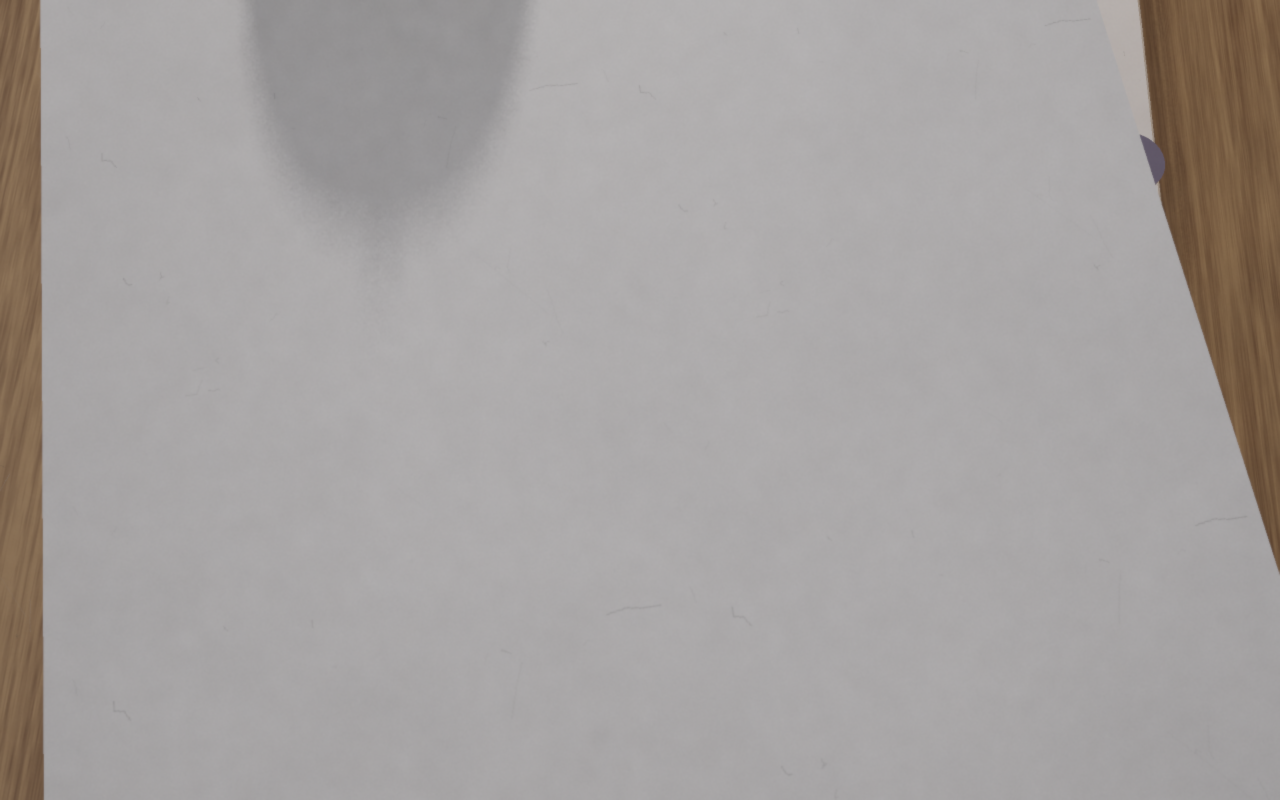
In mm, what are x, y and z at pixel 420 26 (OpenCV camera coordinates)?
(-55, -94, 330)

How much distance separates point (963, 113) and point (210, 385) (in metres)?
0.191

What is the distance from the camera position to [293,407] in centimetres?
29.6

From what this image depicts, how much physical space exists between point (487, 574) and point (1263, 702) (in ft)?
0.547

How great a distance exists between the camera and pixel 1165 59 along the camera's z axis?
1211mm

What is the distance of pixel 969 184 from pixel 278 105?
169 mm

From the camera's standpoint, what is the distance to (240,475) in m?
0.291

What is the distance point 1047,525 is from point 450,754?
0.138m

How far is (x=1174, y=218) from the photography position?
117.7 cm

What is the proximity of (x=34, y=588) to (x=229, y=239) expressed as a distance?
1170mm

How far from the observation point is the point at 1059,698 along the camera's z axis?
0.908 feet

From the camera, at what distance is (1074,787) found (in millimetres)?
271

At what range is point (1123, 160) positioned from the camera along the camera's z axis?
32.0cm

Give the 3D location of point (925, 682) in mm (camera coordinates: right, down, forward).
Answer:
(60, 60, 277)

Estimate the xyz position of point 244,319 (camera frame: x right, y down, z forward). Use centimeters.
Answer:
(-9.1, -1.9, 30.3)

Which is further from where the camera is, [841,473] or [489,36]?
[489,36]

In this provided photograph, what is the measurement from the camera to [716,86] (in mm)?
325

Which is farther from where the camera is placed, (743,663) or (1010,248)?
(1010,248)

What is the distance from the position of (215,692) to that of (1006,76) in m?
0.235

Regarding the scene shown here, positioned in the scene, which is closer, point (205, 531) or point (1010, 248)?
point (205, 531)

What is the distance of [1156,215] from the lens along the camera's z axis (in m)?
0.315
